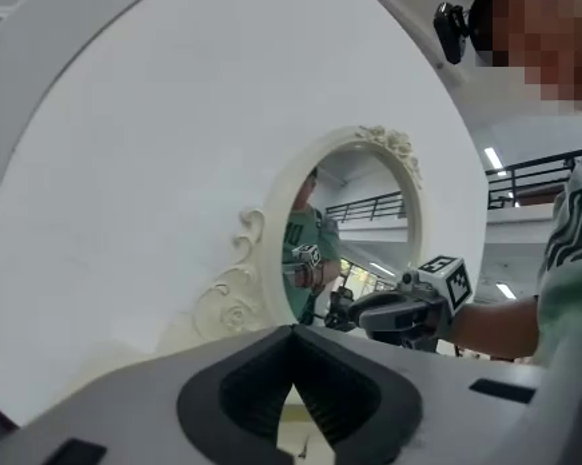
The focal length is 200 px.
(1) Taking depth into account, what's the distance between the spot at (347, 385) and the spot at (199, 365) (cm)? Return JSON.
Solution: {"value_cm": 5.7}
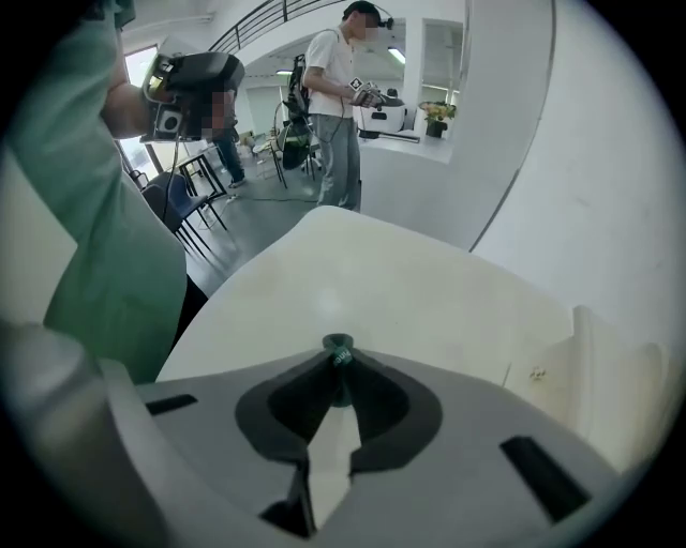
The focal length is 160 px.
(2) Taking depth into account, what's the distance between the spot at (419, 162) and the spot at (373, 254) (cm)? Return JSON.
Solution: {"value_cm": 56.7}
